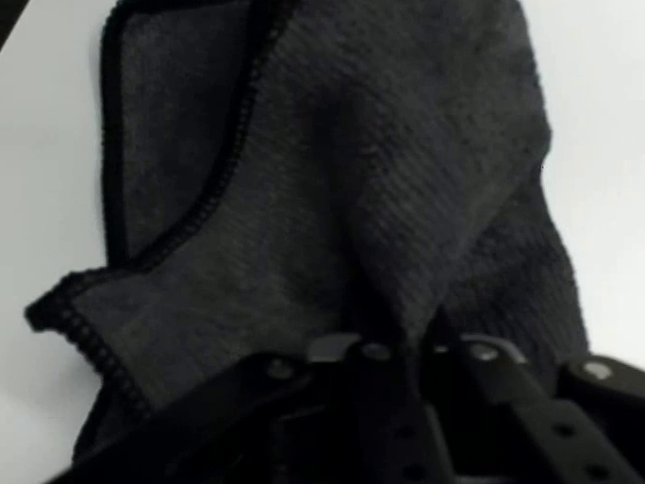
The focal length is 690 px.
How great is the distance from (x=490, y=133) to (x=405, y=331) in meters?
0.04

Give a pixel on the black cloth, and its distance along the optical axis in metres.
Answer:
[303,198], 0.147 metres

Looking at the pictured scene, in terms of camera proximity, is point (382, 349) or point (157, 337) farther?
point (157, 337)

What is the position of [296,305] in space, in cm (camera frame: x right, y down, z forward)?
(-0.6, 1.4, 15.2)

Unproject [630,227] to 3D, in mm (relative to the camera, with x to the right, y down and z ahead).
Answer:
(86, -4, 203)

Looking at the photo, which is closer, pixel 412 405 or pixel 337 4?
pixel 412 405

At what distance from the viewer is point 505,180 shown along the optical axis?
14.4 cm

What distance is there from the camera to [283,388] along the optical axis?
0.377ft

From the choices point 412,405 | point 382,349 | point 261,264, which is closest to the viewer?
point 412,405

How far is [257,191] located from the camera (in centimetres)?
14.9

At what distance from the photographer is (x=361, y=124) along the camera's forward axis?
133 mm

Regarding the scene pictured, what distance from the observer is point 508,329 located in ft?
0.49

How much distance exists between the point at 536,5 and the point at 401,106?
0.11m

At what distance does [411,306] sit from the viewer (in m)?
0.13

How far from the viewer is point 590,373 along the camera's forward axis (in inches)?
4.88

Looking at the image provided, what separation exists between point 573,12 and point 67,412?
0.631ft

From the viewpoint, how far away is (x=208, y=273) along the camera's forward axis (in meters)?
0.15

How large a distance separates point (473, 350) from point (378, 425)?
3.8 cm
